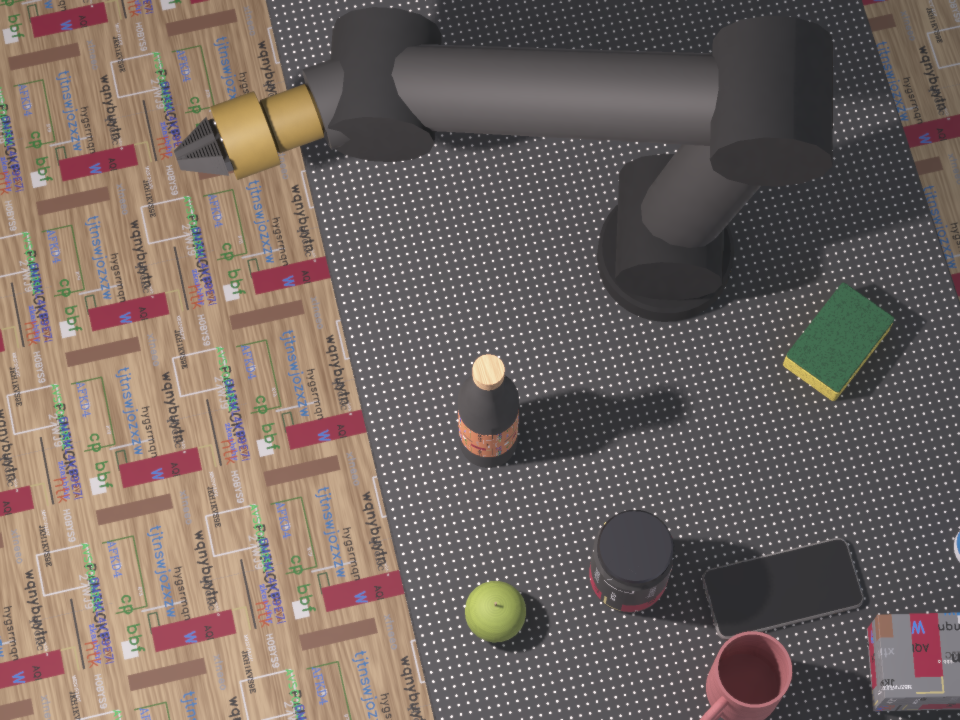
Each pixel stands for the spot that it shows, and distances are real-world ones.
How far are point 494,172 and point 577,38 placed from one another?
0.18 meters

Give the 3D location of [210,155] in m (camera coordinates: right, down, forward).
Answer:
(-0.262, -0.199, 2.270)

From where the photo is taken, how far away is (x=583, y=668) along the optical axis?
233.9 centimetres

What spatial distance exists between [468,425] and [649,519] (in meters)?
0.20

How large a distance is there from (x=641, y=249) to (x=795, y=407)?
24.7cm

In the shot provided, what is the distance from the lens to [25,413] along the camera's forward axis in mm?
3126

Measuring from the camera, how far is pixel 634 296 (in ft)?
7.97

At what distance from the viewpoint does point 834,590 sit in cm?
235.6

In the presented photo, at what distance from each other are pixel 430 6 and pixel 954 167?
97.9 cm

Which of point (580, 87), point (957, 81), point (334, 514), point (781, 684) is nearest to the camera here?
point (580, 87)

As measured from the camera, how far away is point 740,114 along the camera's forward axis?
2.04 meters

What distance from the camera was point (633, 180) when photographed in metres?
2.37

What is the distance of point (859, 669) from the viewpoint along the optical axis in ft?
7.67

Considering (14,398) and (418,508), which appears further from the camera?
(14,398)

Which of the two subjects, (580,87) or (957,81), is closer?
(580,87)

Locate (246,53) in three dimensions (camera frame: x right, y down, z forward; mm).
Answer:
(-329, -432, 3294)

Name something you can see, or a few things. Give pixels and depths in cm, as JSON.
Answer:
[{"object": "sponge", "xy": [838, 341], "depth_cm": 241.1}, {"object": "jar", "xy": [631, 561], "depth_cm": 224.7}]

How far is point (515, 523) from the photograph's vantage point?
2.39 metres
